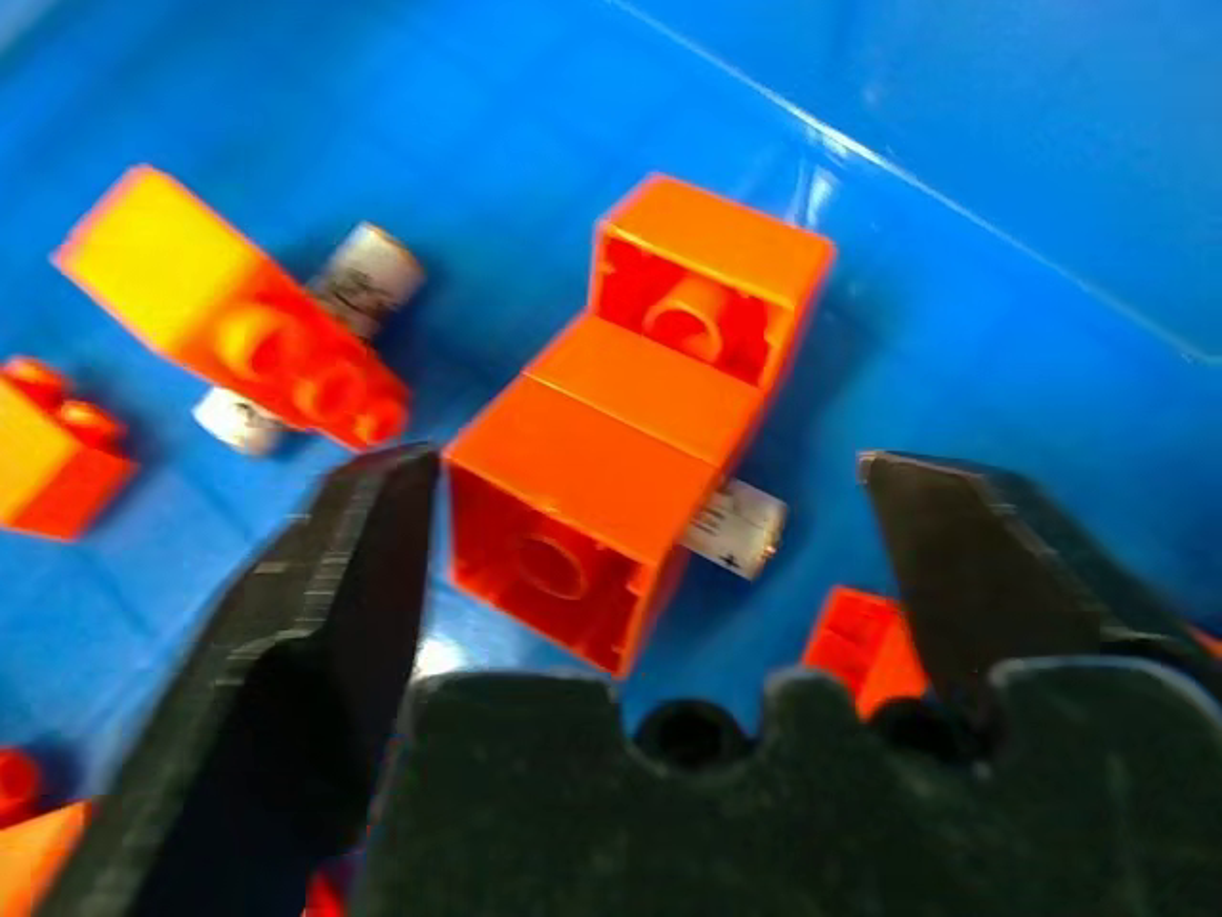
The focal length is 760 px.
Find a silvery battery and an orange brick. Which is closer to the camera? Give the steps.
Silvery battery: at (736, 530), depth ~ 11.7 cm
Orange brick: at (193, 287), depth ~ 8.8 cm
Compare the depths: 8.8 < 11.7
Answer: orange brick
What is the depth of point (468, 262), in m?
0.147
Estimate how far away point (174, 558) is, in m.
0.135
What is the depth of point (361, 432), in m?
0.131
